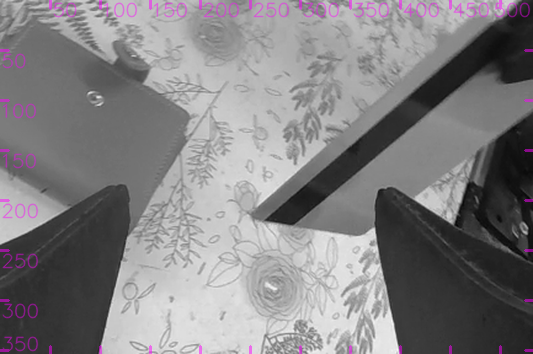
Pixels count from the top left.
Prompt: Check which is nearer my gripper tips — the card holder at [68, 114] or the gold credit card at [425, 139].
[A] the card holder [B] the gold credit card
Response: [B] the gold credit card

